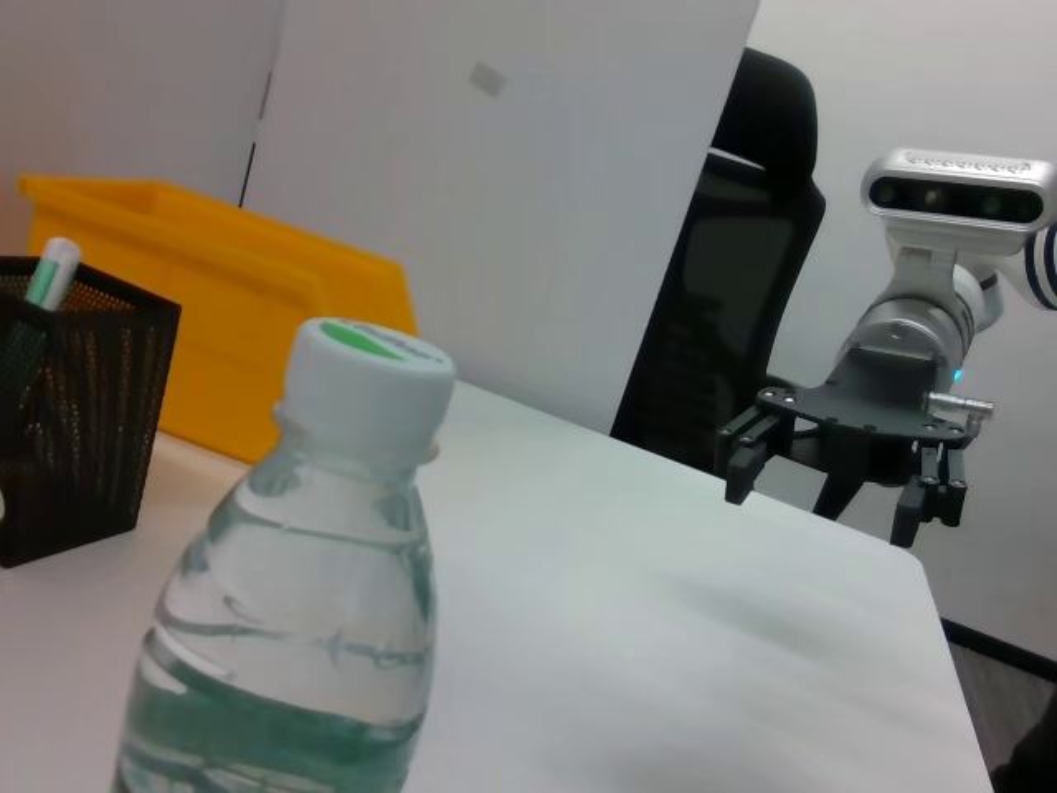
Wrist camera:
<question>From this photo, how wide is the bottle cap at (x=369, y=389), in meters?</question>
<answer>0.031 m.</answer>
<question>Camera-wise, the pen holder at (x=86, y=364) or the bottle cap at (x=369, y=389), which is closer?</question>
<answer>The bottle cap.</answer>
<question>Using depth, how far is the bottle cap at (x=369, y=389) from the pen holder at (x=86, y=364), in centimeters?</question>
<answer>26.9 cm.</answer>
